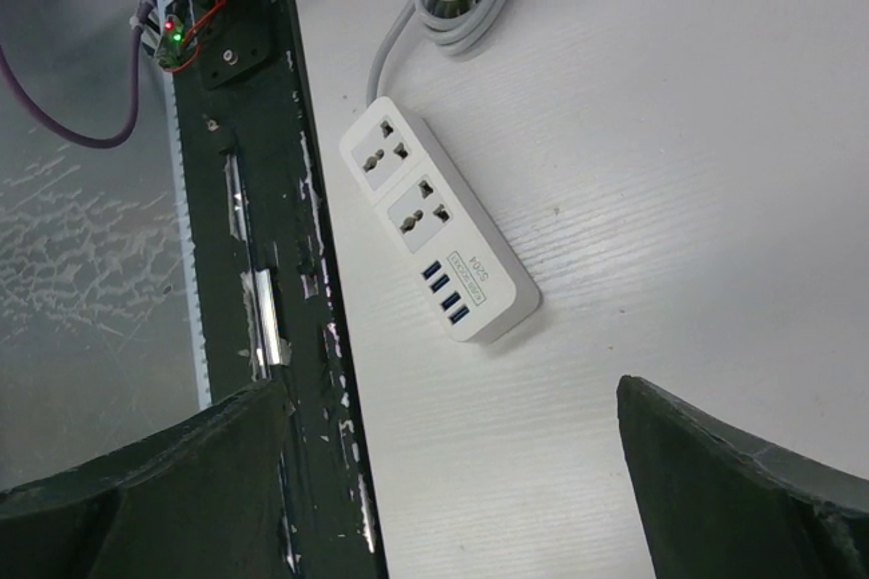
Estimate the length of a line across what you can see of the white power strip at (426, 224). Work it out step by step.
Real size ≈ 5.3 cm
Endpoints: (397, 245), (472, 194)
Apparent size = √((472 - 397)² + (245 - 194)²) = 91 px
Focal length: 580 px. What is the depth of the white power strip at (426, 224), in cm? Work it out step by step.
Distance from the camera = focal length × real size / apparent size = 580 × 5.3 / 91 = 33.8 cm
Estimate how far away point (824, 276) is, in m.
0.276
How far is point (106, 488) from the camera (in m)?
0.078
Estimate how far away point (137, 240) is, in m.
0.472
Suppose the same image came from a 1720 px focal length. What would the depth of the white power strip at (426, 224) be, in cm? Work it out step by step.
Distance from the camera = focal length × real size / apparent size = 1720 × 5.3 / 91 = 100.2 cm
